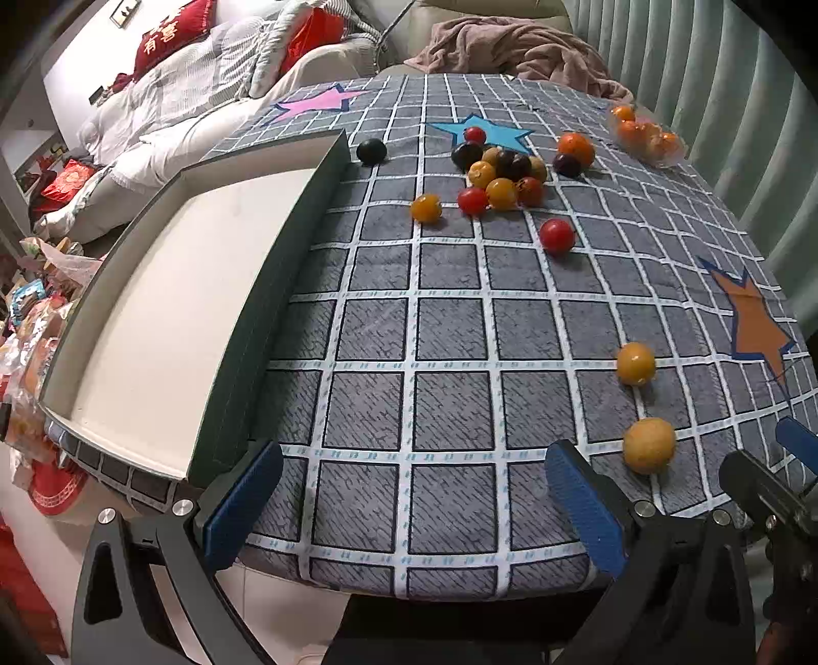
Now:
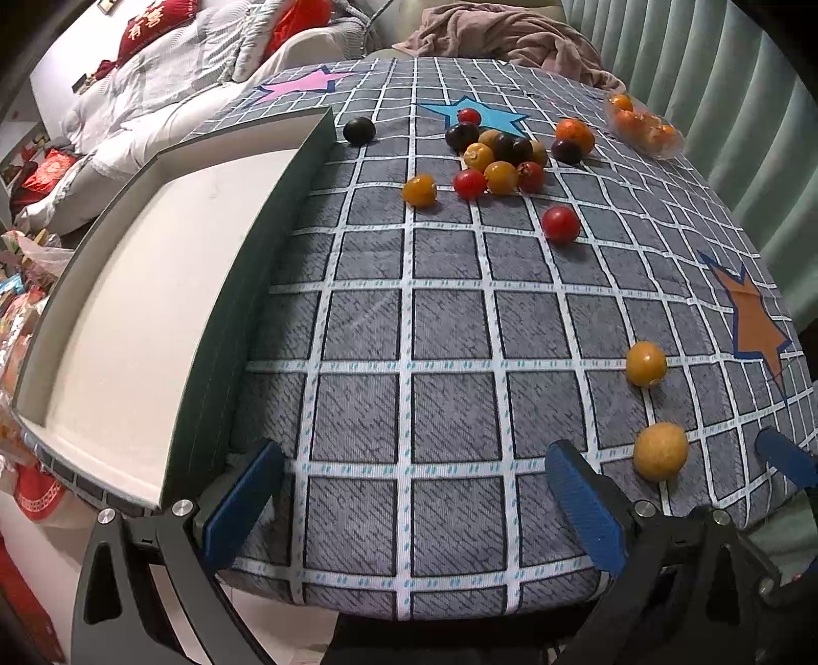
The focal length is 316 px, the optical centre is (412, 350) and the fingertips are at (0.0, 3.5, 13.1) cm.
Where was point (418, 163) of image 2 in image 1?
[426, 182]
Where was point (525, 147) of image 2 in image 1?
[525, 163]
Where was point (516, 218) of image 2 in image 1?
[516, 231]
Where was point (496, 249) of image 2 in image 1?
[496, 261]
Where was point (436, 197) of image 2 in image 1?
[441, 213]
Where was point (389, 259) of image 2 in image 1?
[398, 271]
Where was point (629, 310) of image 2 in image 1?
[621, 315]
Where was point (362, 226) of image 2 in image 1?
[373, 242]
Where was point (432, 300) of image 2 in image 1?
[435, 307]
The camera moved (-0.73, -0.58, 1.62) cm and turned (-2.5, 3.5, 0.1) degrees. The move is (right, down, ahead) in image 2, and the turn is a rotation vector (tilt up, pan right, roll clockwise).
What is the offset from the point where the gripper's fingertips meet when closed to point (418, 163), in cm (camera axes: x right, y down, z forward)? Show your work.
Same point in image 1: (426, 182)
Lens distortion: too large to triangulate
Depth by eye ≈ 20.3 cm
Right of the camera ≈ 0.5 cm
Down from the camera ≈ -13.7 cm
Offset = (right, down, depth) - fingertips = (0.5, -13.7, 20.3) - (0.0, 3.5, 13.1) = (0.5, -17.2, 7.2) cm
Is that point where the fingertips would close? no
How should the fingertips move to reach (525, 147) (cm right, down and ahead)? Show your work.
Same point in image 1: (525, 163)
Lens distortion: too large to triangulate
Depth by eye ≈ 17.5 cm
Right of the camera ≈ 7.8 cm
Down from the camera ≈ -14.0 cm
Offset = (right, down, depth) - fingertips = (7.8, -14.0, 17.5) - (0.0, 3.5, 13.1) = (7.8, -17.5, 4.4) cm
Is that point where the fingertips would close? no
